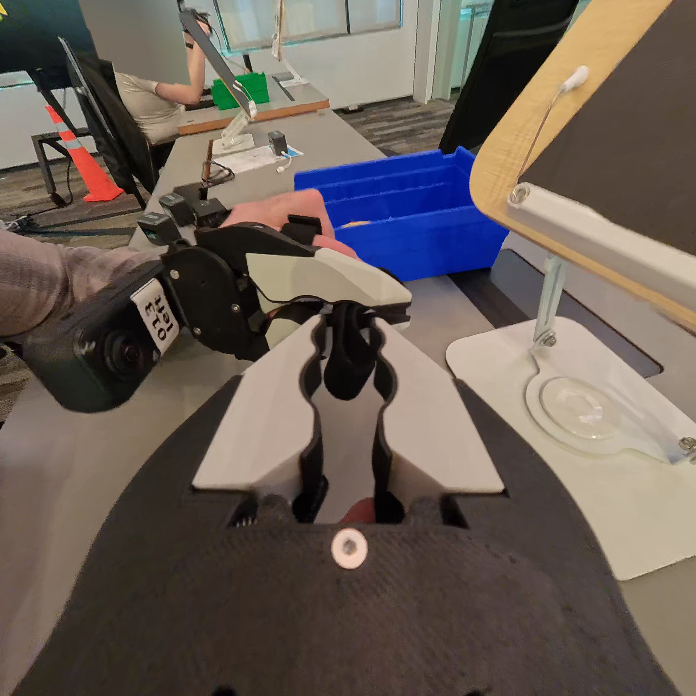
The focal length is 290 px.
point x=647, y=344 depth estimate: 31.8 centimetres
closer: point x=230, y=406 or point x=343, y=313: Point x=230, y=406
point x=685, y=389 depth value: 28.1 centimetres
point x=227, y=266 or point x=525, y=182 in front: Point x=227, y=266
